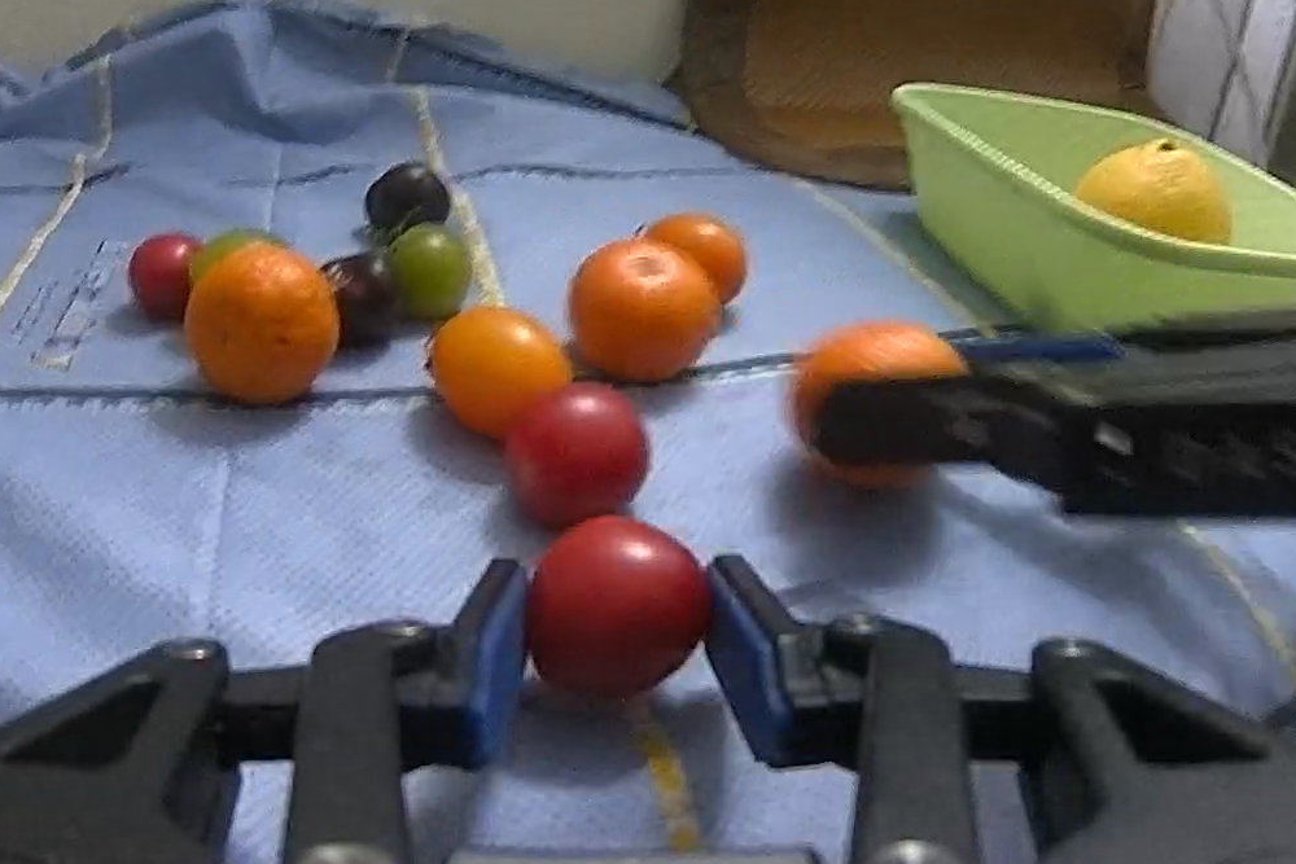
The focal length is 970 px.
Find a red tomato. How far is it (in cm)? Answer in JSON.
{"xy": [617, 599], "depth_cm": 14.0}
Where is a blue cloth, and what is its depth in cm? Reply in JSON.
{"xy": [84, 511], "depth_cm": 18.2}
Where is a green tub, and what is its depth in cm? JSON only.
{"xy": [998, 166], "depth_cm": 30.0}
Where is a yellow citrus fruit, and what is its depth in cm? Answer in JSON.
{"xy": [1157, 183], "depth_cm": 31.7}
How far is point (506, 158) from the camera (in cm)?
40.3
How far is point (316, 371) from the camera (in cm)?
22.8
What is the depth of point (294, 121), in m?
0.414
